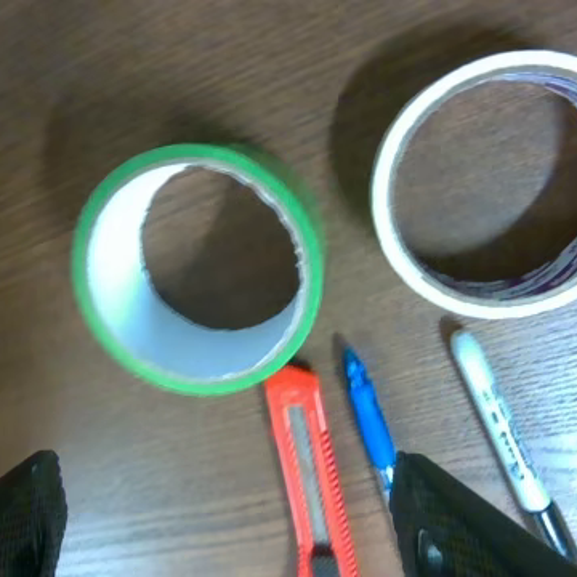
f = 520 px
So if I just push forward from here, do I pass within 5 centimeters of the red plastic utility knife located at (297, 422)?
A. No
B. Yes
A. No
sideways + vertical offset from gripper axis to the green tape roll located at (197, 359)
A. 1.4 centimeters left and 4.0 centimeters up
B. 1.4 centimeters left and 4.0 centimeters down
B. 1.4 centimeters left and 4.0 centimeters down
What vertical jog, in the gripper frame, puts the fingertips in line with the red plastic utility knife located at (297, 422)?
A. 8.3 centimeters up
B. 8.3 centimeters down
B. 8.3 centimeters down
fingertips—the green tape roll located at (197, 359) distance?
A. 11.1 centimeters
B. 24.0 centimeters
A. 11.1 centimeters
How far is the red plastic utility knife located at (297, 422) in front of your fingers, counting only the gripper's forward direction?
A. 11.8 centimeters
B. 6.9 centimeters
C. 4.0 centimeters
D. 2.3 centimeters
A. 11.8 centimeters
